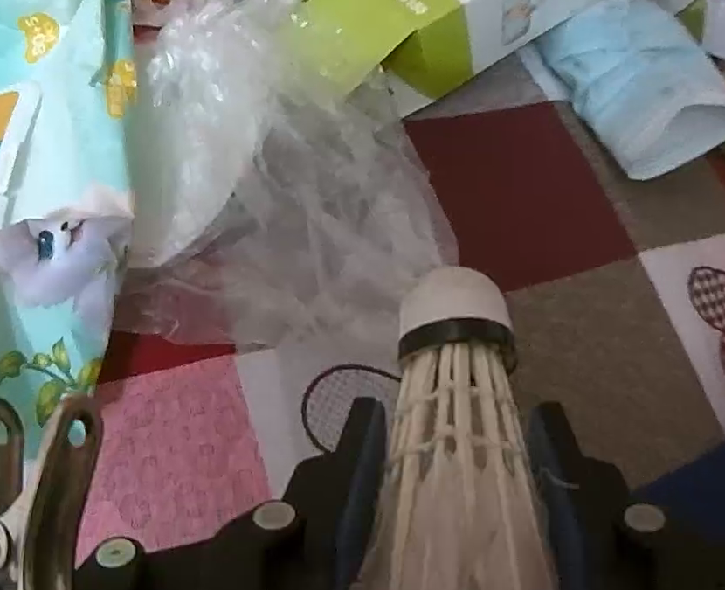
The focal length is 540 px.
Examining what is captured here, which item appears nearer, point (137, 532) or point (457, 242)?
point (137, 532)

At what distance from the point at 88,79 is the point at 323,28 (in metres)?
0.088

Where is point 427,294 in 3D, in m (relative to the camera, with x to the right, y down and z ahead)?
(0.014, 0.000, 0.119)

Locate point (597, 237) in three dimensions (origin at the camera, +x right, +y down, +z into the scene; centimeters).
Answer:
(8.7, -2.1, 18.6)

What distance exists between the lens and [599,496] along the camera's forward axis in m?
0.081

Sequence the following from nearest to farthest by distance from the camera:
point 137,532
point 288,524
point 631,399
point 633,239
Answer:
point 288,524 → point 137,532 → point 631,399 → point 633,239

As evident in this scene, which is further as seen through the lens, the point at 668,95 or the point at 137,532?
the point at 668,95

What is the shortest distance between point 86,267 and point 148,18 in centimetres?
11.3

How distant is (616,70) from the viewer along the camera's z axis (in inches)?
7.42

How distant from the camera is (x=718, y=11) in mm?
176

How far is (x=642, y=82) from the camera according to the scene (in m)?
0.179

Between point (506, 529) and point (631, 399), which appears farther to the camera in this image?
point (631, 399)

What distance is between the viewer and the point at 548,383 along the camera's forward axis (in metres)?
0.162

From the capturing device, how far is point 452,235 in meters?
0.182

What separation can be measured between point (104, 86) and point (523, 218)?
6.00 inches

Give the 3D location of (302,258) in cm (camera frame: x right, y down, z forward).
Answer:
(-2.0, -1.2, 17.6)

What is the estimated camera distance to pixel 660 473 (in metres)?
0.150

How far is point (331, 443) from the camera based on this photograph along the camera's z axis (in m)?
0.153

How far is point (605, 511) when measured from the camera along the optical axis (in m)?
0.077

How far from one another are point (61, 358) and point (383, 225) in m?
0.113

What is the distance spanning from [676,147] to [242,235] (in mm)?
163

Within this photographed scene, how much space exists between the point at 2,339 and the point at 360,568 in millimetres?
113

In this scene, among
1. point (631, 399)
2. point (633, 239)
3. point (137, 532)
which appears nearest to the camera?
point (137, 532)
